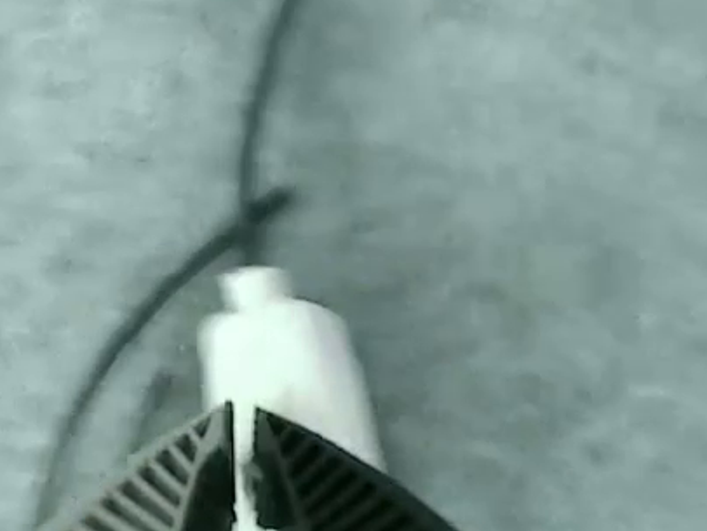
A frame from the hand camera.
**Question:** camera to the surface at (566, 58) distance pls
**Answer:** 144 mm

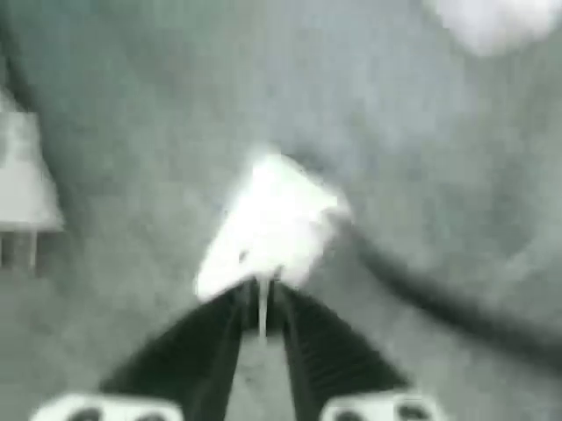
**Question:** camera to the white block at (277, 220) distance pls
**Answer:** 137 mm

